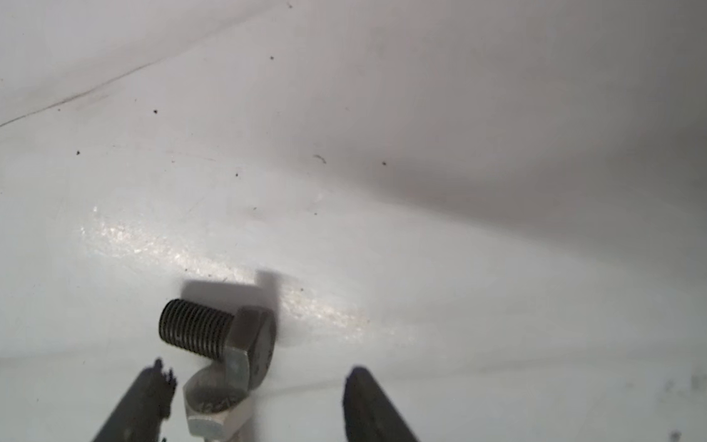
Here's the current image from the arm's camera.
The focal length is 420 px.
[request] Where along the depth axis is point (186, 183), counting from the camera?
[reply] 14.3 centimetres.
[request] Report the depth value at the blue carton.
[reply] No blue carton visible.
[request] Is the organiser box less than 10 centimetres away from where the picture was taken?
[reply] Not in the image.
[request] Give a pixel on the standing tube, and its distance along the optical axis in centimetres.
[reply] Standing tube not found.
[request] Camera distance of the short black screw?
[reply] 14.4 centimetres.
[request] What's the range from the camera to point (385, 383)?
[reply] 16.5 centimetres.
